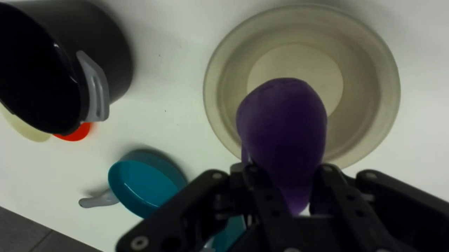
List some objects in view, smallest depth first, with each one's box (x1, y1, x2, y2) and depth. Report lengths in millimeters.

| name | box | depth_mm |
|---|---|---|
| beige bowl | [204, 5, 400, 168] | 212 |
| black pot | [0, 0, 133, 135] | 285 |
| pale yellow object | [0, 103, 52, 142] | 333 |
| red plastic object | [54, 122, 91, 141] | 348 |

